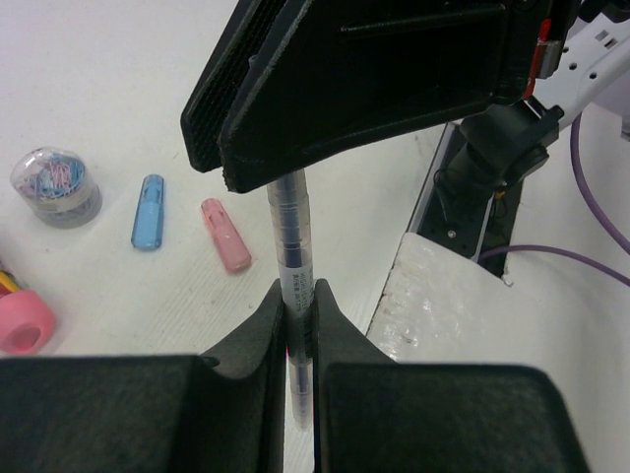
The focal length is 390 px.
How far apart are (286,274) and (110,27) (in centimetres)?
54.9

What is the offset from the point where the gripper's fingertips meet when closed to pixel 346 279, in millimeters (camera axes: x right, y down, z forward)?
(34, 18, 257)

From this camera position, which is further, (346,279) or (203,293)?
(346,279)

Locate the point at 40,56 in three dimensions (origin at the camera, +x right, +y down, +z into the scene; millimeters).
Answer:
(-335, -218, 453)

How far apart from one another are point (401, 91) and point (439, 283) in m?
0.348

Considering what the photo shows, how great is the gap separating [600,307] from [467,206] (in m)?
0.199

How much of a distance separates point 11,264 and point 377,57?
39.6cm

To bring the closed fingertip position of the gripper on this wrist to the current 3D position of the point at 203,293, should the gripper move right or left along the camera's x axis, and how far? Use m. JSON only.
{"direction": "left", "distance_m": 0.105}

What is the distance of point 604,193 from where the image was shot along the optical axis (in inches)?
21.16

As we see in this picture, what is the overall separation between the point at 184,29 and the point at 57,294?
1.271ft

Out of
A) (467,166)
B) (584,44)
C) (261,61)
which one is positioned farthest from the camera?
(467,166)

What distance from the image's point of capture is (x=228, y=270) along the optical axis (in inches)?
14.93

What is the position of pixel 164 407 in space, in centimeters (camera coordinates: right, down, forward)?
(-1.3, 1.4, 3.2)

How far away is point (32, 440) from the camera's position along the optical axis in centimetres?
3.0

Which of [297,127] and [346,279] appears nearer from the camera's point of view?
[297,127]

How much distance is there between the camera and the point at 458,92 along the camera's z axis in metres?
0.104

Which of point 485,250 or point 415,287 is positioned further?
point 485,250

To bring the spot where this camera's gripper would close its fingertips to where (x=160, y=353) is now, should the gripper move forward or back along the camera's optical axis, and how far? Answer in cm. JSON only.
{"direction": "forward", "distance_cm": 18.9}

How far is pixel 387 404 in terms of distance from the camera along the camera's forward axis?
32 millimetres

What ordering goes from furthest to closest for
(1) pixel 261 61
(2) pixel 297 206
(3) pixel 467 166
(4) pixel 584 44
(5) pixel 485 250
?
(5) pixel 485 250 > (3) pixel 467 166 > (4) pixel 584 44 > (2) pixel 297 206 > (1) pixel 261 61

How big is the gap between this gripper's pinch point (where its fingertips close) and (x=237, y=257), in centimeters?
24.3

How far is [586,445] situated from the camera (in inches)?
14.62

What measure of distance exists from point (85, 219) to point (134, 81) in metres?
0.199

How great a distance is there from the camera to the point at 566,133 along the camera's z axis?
0.580m

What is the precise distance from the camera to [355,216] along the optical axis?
0.443 m

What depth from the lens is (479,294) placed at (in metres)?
0.422

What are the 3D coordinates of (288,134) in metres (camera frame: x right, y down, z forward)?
(-0.006, -0.021, 0.077)
